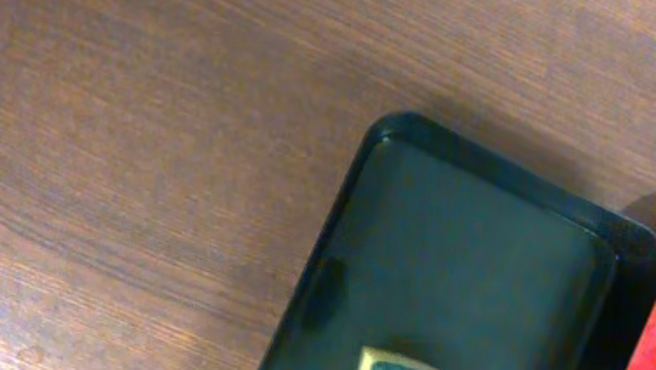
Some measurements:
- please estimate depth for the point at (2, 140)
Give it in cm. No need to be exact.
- I'd say 33 centimeters.
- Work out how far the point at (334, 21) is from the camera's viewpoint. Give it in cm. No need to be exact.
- Looks like 35 centimeters.
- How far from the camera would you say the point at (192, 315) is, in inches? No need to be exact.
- 13 inches.
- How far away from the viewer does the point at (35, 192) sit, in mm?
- Its depth is about 327 millimeters.
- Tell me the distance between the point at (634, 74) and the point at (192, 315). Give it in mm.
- I'd say 315 millimeters.
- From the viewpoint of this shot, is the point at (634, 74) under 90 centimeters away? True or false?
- true
